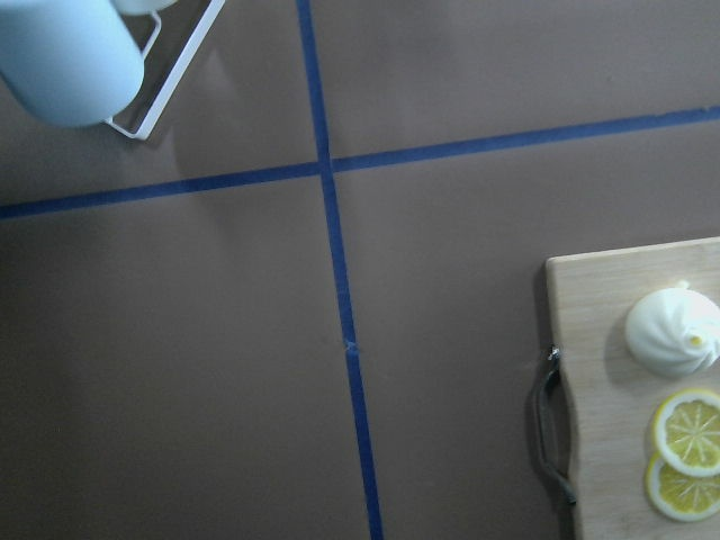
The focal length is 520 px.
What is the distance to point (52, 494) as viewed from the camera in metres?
0.410

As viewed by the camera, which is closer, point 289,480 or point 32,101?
point 32,101

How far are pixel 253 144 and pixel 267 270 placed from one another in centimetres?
9.2

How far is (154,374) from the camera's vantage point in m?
0.398

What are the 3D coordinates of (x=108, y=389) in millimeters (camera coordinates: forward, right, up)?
(401, -193, -90)

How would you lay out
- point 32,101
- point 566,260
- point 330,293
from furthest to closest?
1. point 330,293
2. point 566,260
3. point 32,101

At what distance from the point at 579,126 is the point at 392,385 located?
0.228 metres

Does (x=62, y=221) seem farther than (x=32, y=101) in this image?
Yes

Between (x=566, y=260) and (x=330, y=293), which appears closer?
(x=566, y=260)

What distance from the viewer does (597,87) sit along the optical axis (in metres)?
0.363

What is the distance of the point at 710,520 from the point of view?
36.3cm

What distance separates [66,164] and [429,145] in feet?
0.887

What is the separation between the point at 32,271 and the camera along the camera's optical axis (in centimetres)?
39.9

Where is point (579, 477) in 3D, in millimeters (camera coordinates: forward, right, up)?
(367, 154, -144)

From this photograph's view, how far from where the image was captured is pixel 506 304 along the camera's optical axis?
0.377 m

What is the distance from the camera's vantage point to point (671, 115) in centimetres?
36.2

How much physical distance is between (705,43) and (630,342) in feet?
0.699

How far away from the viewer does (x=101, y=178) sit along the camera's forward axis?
1.283 feet

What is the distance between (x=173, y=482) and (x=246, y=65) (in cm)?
31.8

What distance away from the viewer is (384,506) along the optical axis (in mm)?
393

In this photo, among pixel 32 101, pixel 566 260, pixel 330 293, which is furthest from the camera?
pixel 330 293

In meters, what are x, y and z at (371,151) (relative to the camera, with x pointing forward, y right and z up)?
(0.376, 0.008, 0.088)

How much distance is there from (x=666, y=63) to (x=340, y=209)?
0.247 metres
